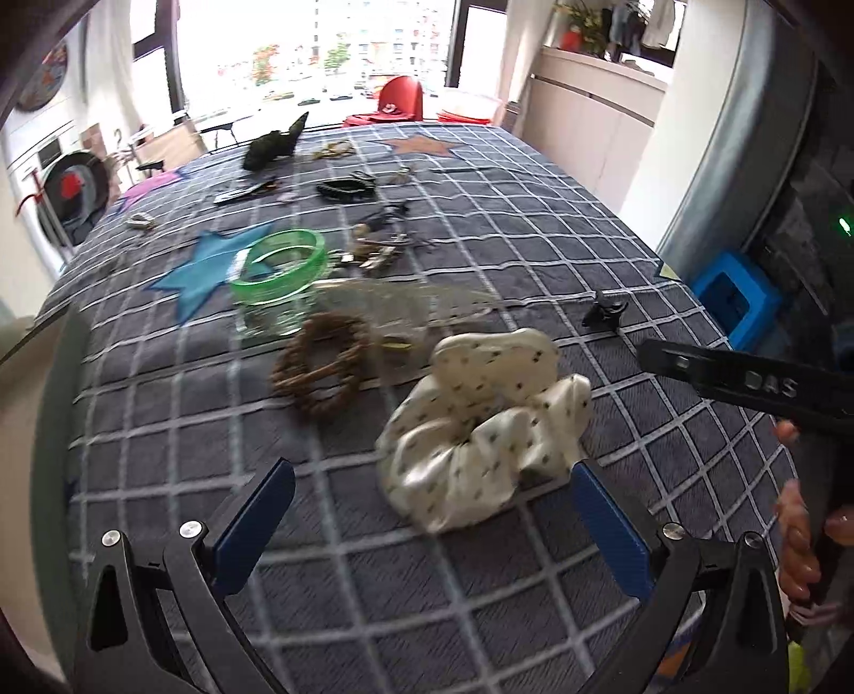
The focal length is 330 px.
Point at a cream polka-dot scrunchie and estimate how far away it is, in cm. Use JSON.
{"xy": [431, 468], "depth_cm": 12.8}
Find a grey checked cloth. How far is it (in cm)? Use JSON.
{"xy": [354, 603], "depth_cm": 10.9}
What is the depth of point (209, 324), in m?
0.185
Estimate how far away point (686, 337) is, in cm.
21.7
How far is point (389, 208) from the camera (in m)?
0.272
